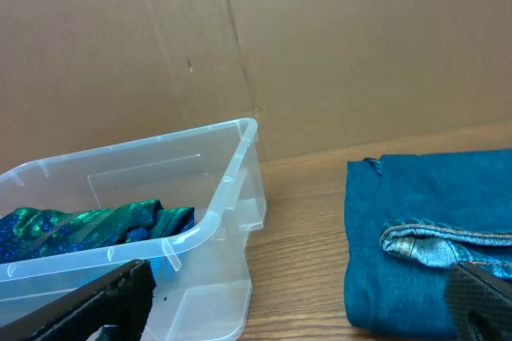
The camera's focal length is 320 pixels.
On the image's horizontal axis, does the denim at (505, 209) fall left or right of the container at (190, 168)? Right
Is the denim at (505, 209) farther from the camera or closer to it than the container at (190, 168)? Closer
